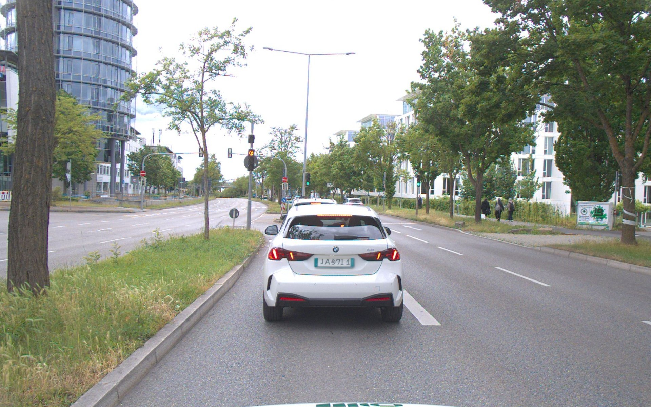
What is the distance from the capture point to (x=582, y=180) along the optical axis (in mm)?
32157

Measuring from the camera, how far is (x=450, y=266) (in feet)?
43.8

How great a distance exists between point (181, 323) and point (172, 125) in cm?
1172

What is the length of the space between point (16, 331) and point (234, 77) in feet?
41.7

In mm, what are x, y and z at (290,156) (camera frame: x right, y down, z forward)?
(-4907, -5067, 66421)

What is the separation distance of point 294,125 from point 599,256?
67.0m

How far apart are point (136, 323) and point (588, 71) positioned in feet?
64.5

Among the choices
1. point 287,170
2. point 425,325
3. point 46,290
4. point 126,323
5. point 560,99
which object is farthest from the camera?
point 287,170

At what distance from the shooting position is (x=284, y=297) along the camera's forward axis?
623cm

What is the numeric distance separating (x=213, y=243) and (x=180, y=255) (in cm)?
266

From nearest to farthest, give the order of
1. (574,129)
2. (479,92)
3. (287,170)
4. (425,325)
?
(425,325) < (479,92) < (574,129) < (287,170)

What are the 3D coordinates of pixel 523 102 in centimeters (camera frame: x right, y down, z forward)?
(730, -353, 2077)

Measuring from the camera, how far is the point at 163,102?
46.2 feet

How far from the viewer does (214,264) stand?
35.7 ft

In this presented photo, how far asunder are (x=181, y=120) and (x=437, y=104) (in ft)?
71.1

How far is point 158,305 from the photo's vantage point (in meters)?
6.49

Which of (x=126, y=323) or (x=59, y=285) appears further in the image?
(x=59, y=285)

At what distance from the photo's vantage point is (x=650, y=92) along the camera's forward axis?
17222 millimetres

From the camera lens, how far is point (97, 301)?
245 inches

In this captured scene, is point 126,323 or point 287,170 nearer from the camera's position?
point 126,323

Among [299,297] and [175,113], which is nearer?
[299,297]

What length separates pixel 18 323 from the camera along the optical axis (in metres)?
4.67

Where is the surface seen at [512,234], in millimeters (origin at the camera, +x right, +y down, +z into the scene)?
(8479, 1536, 25625)
